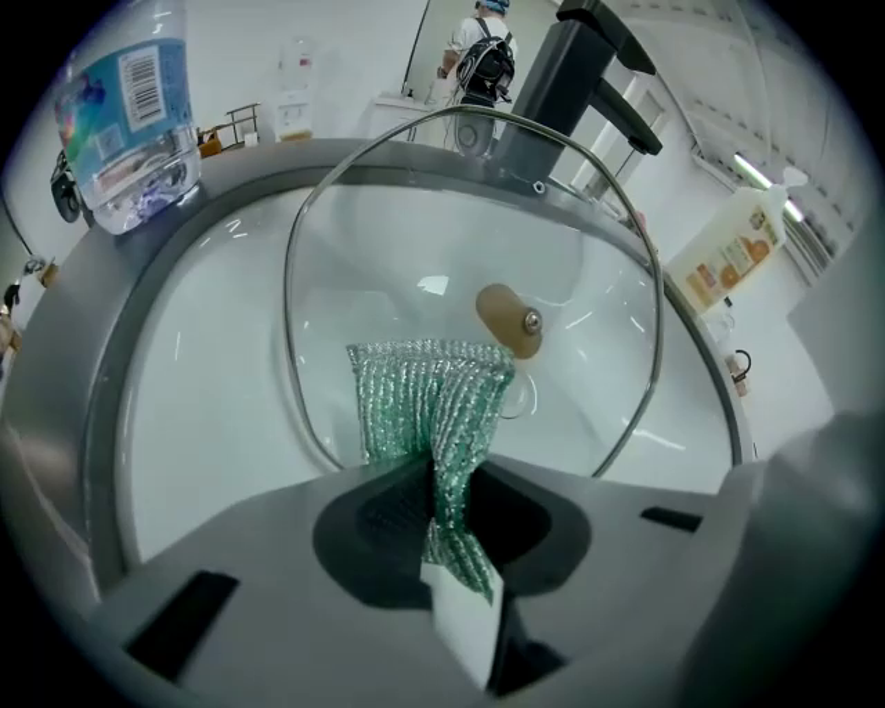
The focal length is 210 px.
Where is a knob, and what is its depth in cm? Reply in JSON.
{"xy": [508, 320], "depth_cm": 15.4}
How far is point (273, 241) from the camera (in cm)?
9.0
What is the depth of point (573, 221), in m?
0.164
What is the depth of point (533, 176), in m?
0.141
